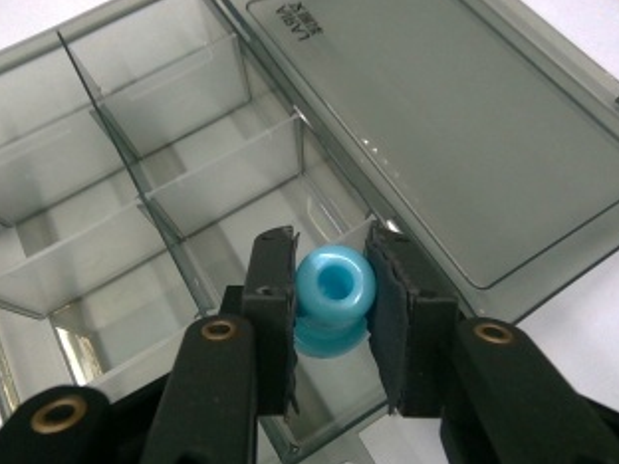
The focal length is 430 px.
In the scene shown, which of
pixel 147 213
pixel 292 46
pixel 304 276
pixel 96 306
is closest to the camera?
pixel 304 276

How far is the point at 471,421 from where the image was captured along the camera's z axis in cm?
6.5

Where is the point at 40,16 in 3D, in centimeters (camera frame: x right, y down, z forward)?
(-15.7, -12.6, 24.1)

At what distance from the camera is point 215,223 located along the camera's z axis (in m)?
0.187

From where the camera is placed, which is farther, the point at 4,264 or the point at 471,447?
the point at 4,264

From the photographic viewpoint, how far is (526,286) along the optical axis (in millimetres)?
169

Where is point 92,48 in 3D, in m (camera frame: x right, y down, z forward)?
(-0.097, -0.082, 0.187)

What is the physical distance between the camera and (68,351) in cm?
16.8

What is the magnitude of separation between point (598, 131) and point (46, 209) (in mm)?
252

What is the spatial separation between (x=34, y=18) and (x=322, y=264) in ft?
0.837

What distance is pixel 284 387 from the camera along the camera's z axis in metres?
0.075

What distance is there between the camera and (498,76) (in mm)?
212

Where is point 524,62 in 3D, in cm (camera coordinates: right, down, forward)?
(10.5, -8.3, 21.4)

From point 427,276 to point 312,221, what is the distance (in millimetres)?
108

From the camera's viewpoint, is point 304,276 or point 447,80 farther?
point 447,80

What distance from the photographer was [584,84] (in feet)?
0.682

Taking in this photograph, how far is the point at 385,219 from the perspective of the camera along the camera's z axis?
0.474 ft

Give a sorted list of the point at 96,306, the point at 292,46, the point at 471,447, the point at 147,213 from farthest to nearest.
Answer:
the point at 292,46 → the point at 96,306 → the point at 147,213 → the point at 471,447

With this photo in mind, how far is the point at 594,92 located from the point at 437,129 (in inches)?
2.99

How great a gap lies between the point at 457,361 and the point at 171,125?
16.7 cm

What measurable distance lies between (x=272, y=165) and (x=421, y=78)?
92 mm

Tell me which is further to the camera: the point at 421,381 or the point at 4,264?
the point at 4,264

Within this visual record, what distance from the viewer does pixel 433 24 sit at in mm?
226
